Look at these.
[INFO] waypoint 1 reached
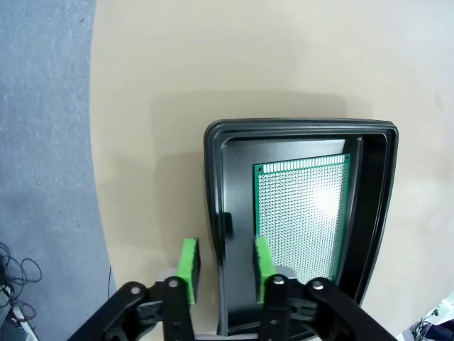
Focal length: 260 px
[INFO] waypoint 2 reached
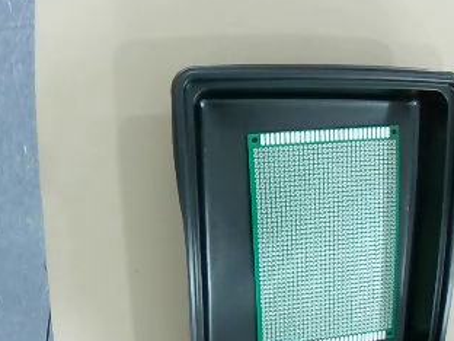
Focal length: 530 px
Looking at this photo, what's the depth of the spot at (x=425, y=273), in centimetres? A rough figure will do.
Seen from the camera, the spot at (x=425, y=273) lies at a depth of 26 centimeters.
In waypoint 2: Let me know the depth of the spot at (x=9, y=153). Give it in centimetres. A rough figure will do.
The z-distance from the camera to the spot at (x=9, y=153) is 106 centimeters.
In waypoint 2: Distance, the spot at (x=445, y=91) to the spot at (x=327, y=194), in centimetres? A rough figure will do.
The vector from the spot at (x=445, y=91) to the spot at (x=327, y=194) has a length of 8 centimeters.
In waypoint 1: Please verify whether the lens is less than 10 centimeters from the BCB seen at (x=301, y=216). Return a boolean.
false
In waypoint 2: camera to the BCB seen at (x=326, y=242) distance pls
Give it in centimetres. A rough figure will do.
The BCB seen at (x=326, y=242) has a depth from the camera of 27 centimeters.
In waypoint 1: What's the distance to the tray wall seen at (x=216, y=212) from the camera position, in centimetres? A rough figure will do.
The estimated depth of the tray wall seen at (x=216, y=212) from the camera is 13 centimeters.
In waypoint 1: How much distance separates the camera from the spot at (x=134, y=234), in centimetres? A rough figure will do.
The camera depth at the spot at (x=134, y=234) is 16 centimeters.
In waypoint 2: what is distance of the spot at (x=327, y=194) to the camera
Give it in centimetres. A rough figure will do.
The spot at (x=327, y=194) sits 26 centimeters from the camera.
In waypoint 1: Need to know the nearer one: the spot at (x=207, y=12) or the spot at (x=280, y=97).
In the comparison between the spot at (x=207, y=12) and the spot at (x=280, y=97), the closer to the camera is the spot at (x=207, y=12).
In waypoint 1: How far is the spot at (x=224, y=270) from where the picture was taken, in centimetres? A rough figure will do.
From where the picture was taken, the spot at (x=224, y=270) is about 14 centimeters away.
